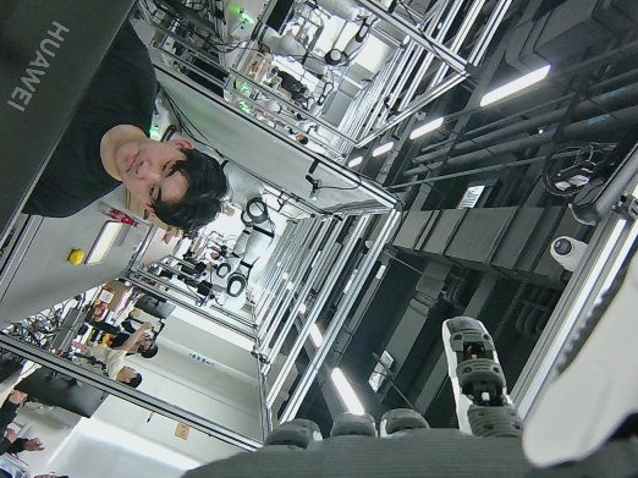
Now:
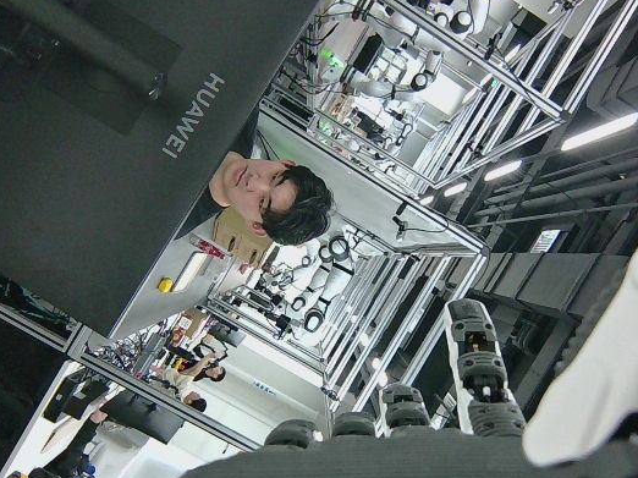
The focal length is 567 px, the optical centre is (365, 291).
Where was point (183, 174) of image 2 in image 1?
[34, 127]
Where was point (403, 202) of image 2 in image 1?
[315, 161]
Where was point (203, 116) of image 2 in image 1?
[49, 67]
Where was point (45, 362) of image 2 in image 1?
out of view
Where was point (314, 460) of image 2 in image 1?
on the gripper
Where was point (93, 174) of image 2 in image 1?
out of view
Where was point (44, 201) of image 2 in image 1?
out of view
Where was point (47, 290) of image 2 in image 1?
out of view
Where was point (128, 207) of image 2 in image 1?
out of view
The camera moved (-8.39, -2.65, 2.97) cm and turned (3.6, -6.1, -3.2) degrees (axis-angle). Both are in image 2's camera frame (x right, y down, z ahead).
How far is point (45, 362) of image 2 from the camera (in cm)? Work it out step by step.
In image 1: out of view, so can't triangulate
Depth ≈ 216.9 cm
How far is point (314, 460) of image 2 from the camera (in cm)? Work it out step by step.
In image 1: it moves with the camera, so can't triangulate
Depth ≈ 17.5 cm
